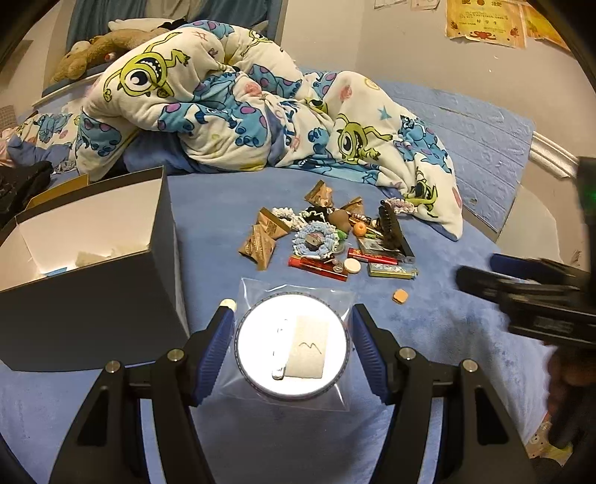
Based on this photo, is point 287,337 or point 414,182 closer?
point 287,337

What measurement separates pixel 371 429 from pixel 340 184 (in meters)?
0.540

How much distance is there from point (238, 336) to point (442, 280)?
32.8 centimetres

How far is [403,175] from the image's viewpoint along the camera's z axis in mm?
517

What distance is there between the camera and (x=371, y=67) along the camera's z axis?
0.894 metres

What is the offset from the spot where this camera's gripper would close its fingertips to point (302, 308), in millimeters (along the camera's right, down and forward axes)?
(6, -4, -16)

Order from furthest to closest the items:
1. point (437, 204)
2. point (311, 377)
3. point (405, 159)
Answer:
1. point (405, 159)
2. point (437, 204)
3. point (311, 377)

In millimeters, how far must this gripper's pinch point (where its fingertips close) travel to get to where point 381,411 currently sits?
139

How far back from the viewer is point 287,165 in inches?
25.39

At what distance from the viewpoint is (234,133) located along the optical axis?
1.760ft

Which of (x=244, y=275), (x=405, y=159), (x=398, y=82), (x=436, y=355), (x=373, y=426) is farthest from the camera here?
(x=398, y=82)

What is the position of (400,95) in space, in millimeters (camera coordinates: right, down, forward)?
(495, -700, 779)

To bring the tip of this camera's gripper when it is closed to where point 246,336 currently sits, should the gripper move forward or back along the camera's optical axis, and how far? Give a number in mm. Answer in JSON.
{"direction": "back", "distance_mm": 26}

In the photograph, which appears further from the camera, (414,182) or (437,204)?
(414,182)

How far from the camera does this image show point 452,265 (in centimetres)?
33.1

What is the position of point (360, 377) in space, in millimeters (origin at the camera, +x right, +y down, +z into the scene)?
(65, 121, 185)

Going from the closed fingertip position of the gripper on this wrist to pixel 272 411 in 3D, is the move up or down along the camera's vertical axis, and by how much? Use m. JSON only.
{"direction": "down", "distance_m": 0.101}

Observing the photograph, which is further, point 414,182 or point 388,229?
point 414,182

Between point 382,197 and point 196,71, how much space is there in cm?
59.1

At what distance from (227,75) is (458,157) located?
2.672 feet

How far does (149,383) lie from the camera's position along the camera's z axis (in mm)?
60

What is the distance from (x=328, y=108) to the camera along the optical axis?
0.646m

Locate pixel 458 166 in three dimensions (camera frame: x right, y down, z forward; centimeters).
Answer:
(59.0, -29.4, 61.3)

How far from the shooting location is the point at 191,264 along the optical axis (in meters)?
0.290

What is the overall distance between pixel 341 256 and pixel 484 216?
1.996ft

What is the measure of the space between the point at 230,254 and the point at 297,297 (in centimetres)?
21.6

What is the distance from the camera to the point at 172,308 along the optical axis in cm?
15.2
